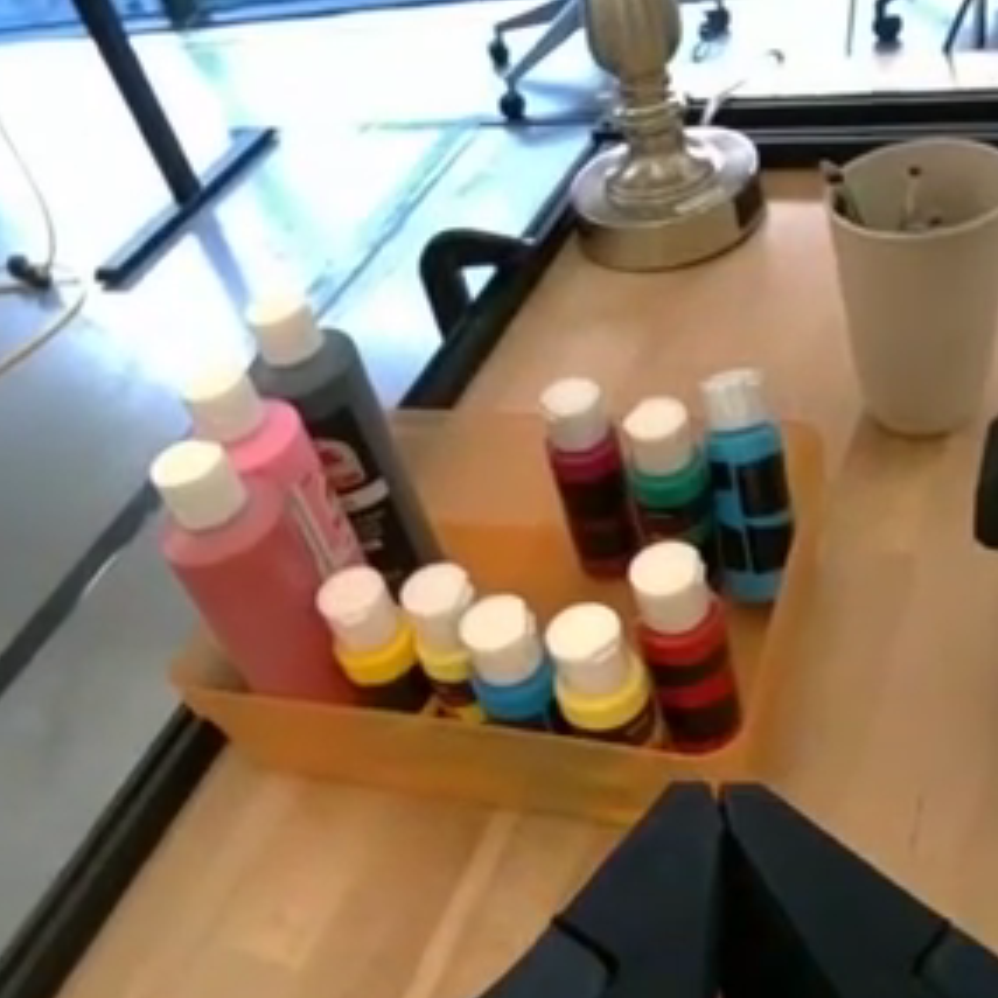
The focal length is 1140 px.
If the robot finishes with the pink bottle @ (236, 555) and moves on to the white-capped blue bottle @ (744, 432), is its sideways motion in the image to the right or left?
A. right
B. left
A
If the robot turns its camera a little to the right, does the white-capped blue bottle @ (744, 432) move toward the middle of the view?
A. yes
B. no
A
